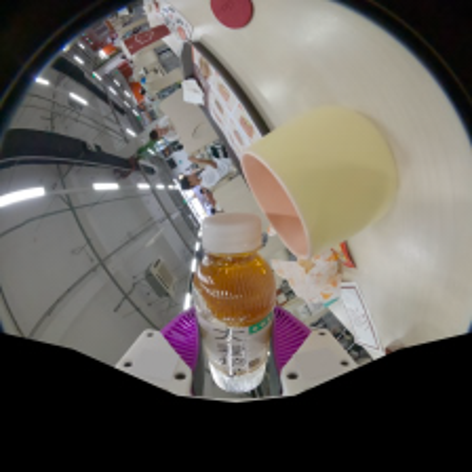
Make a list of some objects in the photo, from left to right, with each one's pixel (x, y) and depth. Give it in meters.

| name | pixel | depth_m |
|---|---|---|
| black framed menu board | [228, 108] | 0.295 |
| orange and white wrapper | [317, 279] | 0.264 |
| yellow cup | [321, 178] | 0.078 |

